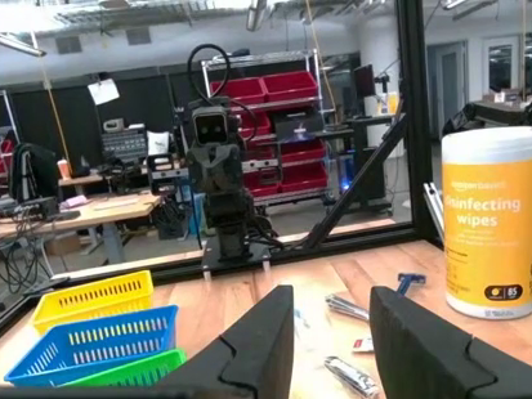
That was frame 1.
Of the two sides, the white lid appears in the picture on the right.
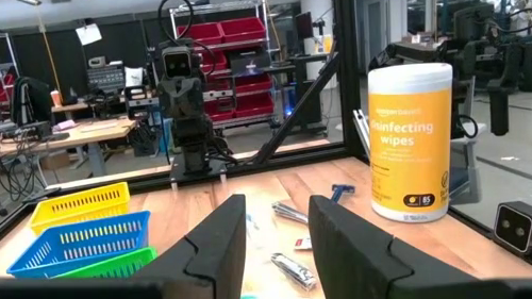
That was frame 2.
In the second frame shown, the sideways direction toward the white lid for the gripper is right.
